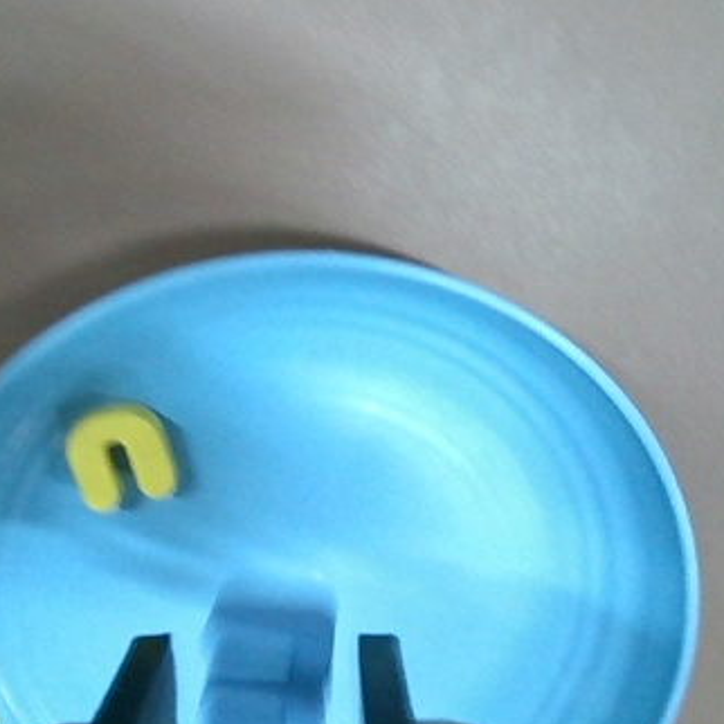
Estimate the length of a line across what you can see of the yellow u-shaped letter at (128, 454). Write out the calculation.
Real size ≈ 2.5 cm
Endpoints: (69, 469), (170, 444)
Size in pixels = √((170 - 69)² + (469 - 444)²) = 104 px
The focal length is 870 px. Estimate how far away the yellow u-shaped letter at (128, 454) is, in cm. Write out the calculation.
Distance = focal length × real size / size in pixels = 870 × 2.5 / 104 = 20.9 cm
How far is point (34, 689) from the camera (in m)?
0.229
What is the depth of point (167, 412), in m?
0.216
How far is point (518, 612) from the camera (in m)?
0.236
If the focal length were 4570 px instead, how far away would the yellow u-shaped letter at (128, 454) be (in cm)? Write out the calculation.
Distance = focal length × real size / size in pixels = 4570 × 2.5 / 104 = 109.9 cm
